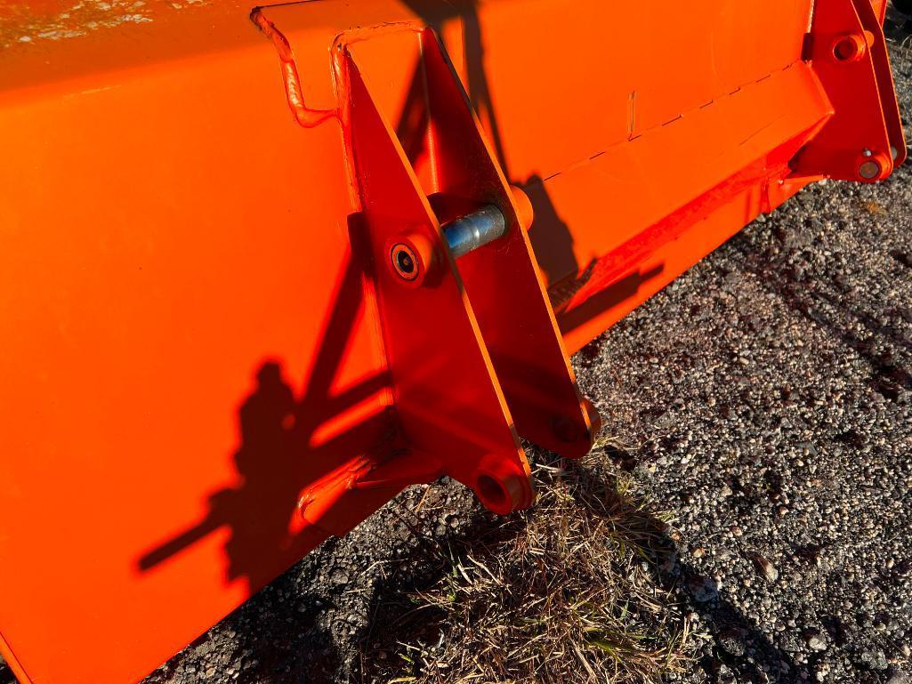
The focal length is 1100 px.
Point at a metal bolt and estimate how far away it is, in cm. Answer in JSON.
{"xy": [475, 229], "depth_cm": 94.4}
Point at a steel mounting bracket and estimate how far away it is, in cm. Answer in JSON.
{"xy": [455, 309], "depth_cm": 93.1}
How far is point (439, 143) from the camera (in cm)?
100.7
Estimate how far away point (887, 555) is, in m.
1.275
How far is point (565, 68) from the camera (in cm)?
118.0
